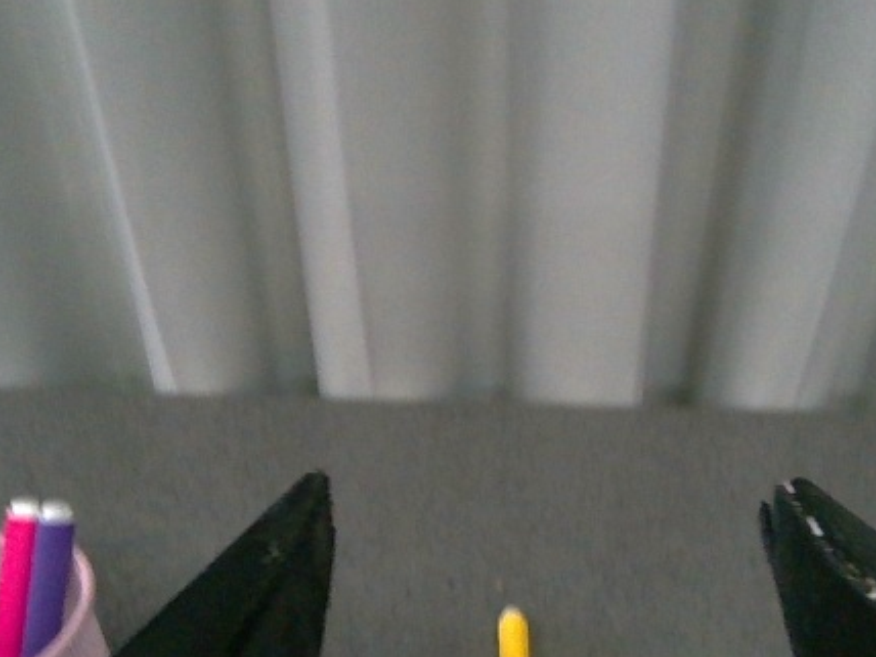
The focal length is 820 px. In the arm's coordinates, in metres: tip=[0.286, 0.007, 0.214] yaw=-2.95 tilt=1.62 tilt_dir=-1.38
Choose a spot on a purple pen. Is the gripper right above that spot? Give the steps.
Purple pen: at (52, 553)
Where the gripper would land: below the image
Offset right in the image ≈ -0.194 m
Offset up in the image ≈ 0.185 m
Image right, in the arm's axes = (cos(yaw), sin(yaw)) = (cos(-2.95), sin(-2.95)) = (-0.982, -0.190)
Image up, in the arm's axes = (-sin(yaw), cos(yaw)) = (0.190, -0.982)
Move = offset right × image right + offset up × image up = -0.194 × (-0.982, -0.190) + 0.185 × (0.190, -0.982) = (0.226, -0.145) m
Target = tip + move = (0.286, 0.007) + (0.226, -0.145) = (0.512, -0.138) m
Distance to move = √(0.226² + (-0.145)²) = 0.269 m
Lined up (within 0.02 m)? 0.269 ≥ 0.02, so no
